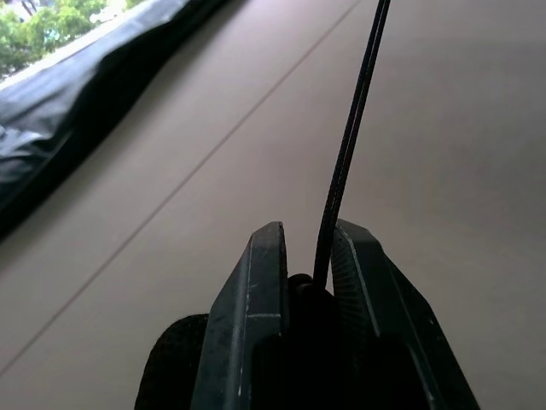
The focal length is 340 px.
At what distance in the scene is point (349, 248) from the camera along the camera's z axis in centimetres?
7.9

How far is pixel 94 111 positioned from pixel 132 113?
47mm

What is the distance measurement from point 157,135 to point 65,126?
78 millimetres

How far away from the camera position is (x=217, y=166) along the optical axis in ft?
0.918

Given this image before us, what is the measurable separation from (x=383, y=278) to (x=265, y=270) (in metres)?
0.024

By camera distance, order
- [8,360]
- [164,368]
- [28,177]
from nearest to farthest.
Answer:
1. [164,368]
2. [8,360]
3. [28,177]

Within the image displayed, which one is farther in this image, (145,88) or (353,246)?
(145,88)

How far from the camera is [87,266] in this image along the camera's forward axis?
23.4 cm

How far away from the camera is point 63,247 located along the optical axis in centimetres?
24.8

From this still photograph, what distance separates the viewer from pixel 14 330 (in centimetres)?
21.0

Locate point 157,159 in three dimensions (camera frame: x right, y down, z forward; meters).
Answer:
(-0.104, -0.044, 0.299)

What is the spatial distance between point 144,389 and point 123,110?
34.2 centimetres

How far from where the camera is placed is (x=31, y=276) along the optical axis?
236 mm

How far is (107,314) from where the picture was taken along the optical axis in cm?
20.7

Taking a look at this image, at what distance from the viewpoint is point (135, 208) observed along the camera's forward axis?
263 mm

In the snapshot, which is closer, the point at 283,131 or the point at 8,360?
the point at 8,360

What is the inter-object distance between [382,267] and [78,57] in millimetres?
426

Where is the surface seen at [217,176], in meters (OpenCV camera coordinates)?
(-0.046, -0.026, 0.271)

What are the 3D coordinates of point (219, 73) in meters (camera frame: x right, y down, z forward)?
(-0.062, -0.152, 0.378)

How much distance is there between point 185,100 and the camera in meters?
0.354

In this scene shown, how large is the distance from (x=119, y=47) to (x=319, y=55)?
0.217 meters

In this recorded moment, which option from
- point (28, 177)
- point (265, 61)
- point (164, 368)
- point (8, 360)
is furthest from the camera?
point (265, 61)
